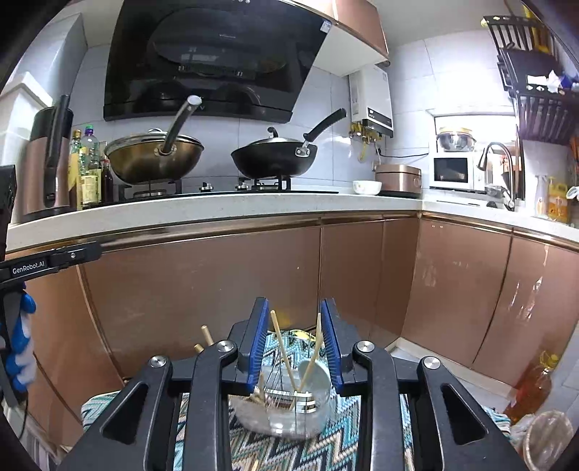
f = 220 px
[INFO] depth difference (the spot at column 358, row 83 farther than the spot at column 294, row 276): 59.7 cm
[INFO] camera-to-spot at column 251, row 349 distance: 7.9 cm
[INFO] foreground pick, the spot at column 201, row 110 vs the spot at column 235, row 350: the spot at column 235, row 350
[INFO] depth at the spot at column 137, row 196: 54.9 cm
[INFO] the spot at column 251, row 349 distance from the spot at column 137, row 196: 68.7 cm
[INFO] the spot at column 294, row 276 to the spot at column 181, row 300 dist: 27.9 cm
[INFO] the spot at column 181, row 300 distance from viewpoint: 40.6 cm
